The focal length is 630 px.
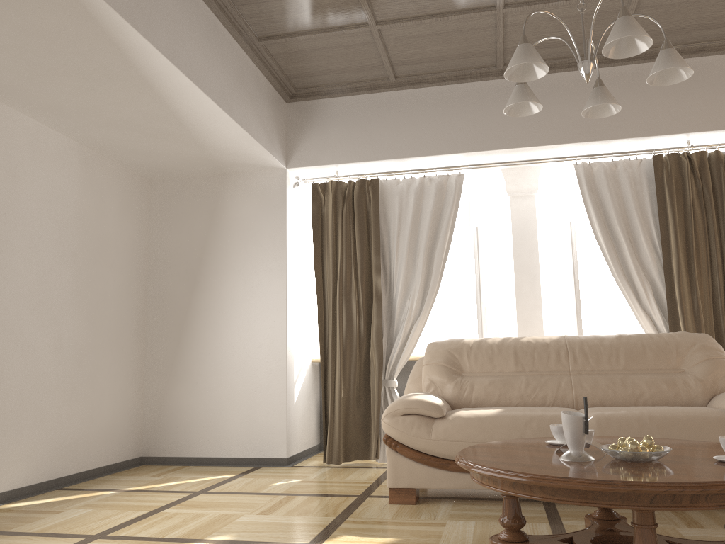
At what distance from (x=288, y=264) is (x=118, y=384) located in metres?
1.55

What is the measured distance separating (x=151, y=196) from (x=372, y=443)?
8.86 feet

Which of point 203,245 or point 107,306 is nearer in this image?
point 107,306

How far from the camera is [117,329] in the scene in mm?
4701

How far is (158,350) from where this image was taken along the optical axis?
198 inches

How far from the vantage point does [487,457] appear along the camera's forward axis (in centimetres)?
224

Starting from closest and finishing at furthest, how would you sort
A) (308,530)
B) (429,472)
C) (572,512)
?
(308,530), (572,512), (429,472)

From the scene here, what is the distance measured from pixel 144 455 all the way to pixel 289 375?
1319mm

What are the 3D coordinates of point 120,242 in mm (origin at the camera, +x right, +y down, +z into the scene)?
(-1852, -224, 4795)

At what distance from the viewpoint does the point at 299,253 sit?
207 inches

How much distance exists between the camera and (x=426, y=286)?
488 cm

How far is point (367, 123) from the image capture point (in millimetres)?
4930

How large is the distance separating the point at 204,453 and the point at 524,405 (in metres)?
2.51

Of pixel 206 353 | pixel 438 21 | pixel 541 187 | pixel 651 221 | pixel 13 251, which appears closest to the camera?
pixel 13 251

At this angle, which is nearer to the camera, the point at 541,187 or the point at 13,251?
the point at 13,251

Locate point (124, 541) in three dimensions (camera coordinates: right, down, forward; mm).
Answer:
(-1021, 1158, 2699)

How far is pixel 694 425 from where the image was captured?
306 cm

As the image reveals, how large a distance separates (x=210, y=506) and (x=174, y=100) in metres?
2.31

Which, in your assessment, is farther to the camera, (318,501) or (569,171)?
(569,171)

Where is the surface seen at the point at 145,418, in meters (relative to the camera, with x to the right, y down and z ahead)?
(-1.72, 1.16, 4.97)

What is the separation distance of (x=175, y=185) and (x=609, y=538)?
416 centimetres

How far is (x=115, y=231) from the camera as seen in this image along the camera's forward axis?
4.74 m

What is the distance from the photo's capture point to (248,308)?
4916 mm
